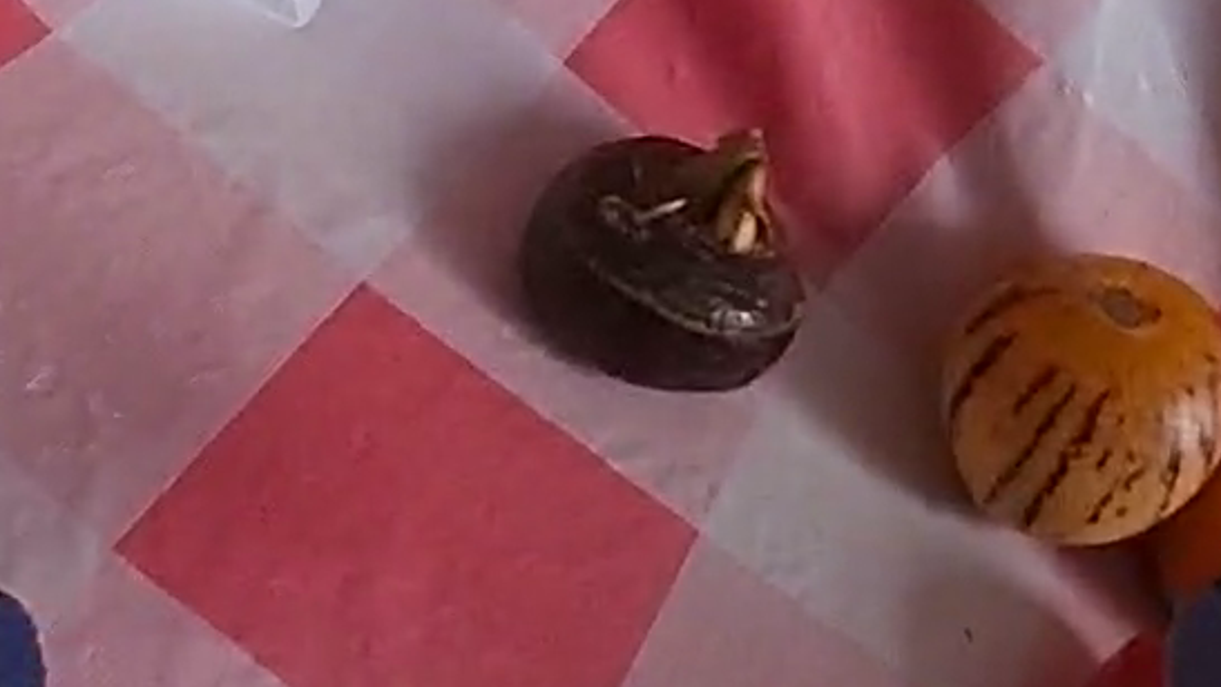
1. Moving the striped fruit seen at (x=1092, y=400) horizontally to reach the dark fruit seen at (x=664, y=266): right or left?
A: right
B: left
B
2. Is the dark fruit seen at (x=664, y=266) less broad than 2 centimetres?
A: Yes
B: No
B
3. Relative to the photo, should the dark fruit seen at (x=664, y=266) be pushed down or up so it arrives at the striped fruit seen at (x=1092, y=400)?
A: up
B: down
B
